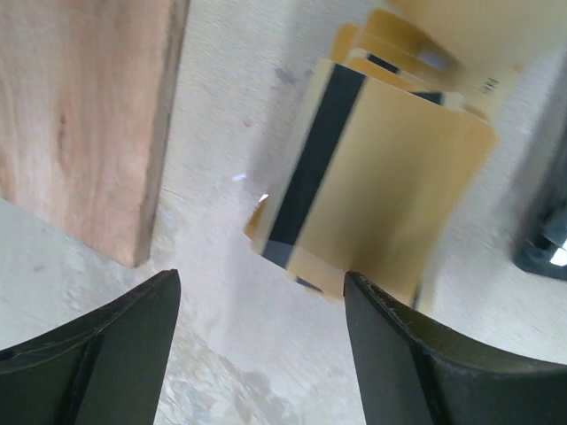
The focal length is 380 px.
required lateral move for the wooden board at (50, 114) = left
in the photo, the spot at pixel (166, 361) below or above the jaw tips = below
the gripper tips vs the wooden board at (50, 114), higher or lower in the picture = lower
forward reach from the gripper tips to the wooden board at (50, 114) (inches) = 4
